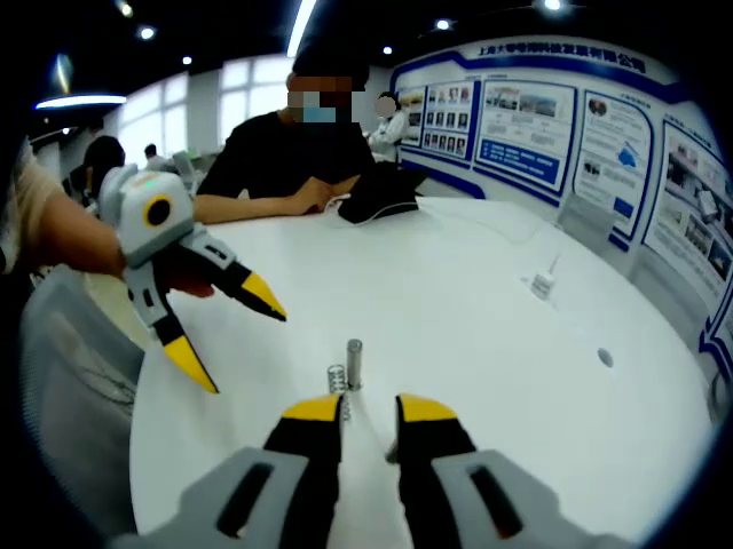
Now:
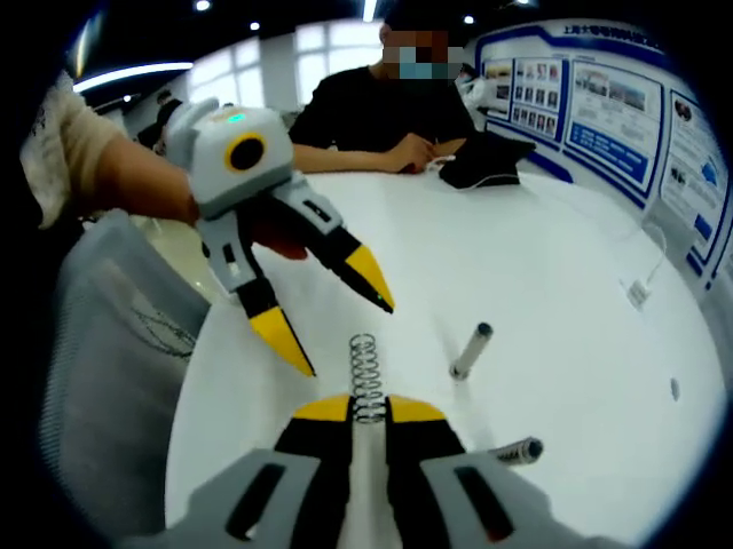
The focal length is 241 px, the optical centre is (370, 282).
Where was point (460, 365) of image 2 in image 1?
[350, 378]
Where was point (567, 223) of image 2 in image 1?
[465, 237]
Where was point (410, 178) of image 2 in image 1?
[310, 218]
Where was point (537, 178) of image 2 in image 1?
[438, 200]
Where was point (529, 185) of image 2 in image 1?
[428, 209]
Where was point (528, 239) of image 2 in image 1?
[421, 259]
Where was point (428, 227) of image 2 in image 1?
[324, 263]
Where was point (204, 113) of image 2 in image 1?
[129, 177]
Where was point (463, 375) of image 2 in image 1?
[356, 386]
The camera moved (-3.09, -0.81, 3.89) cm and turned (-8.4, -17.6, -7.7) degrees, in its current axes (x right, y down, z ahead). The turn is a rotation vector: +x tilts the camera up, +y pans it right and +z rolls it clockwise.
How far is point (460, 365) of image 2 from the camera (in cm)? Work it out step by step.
Match in image 1: (350, 378)
Lens distortion: too large to triangulate
Depth by eye: about 15.9 cm
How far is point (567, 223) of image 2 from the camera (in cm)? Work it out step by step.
Match in image 1: (465, 237)
Lens distortion: too large to triangulate
Depth by eye: about 35.4 cm
